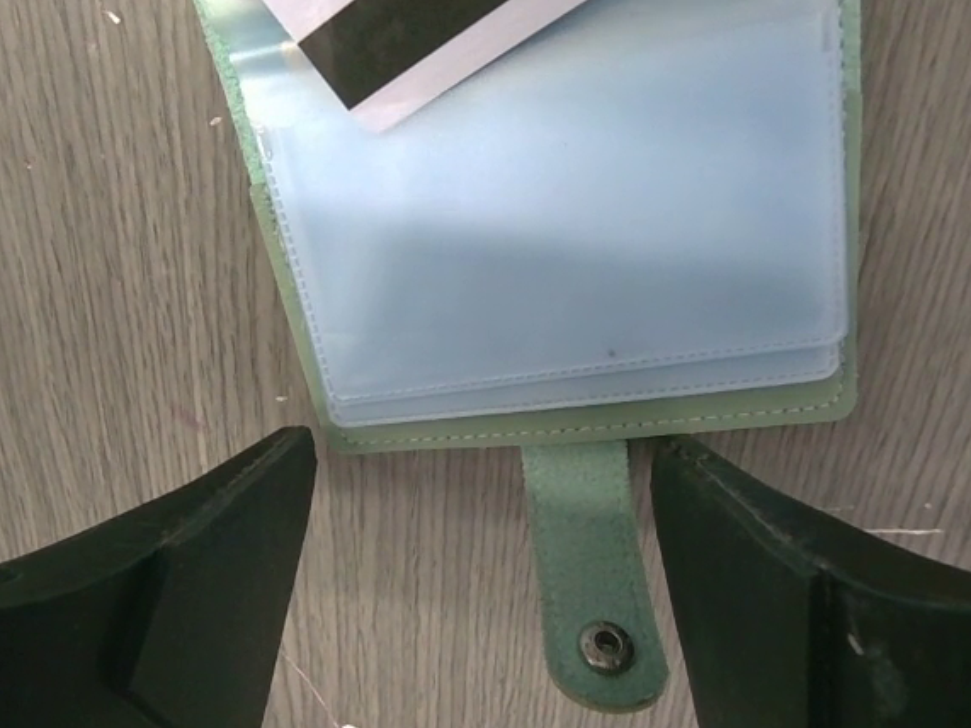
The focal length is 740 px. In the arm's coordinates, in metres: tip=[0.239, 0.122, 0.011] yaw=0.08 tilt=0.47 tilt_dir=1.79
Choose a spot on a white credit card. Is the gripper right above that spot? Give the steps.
White credit card: at (402, 11)
Spot straight below the gripper: (476, 445)
Error right in the picture ≈ -0.010 m
Error up in the picture ≈ 0.079 m
Picture right, in the arm's axes = (cos(yaw), sin(yaw)) = (cos(0.08), sin(0.08)) = (0.997, 0.080)
Picture up, in the arm's axes = (-sin(yaw), cos(yaw)) = (-0.080, 0.997)
Move = error right · picture right + error up · picture up = -0.010 · (0.997, 0.080) + 0.079 · (-0.080, 0.997) = (-0.016, 0.078) m
Goal = tip + move = (0.239, 0.122) + (-0.016, 0.078) = (0.223, 0.200) m
Length of the move = √((-0.016)² + 0.078²) = 0.080 m
Lined up (within 0.02 m)? 0.080 ≥ 0.02, so no
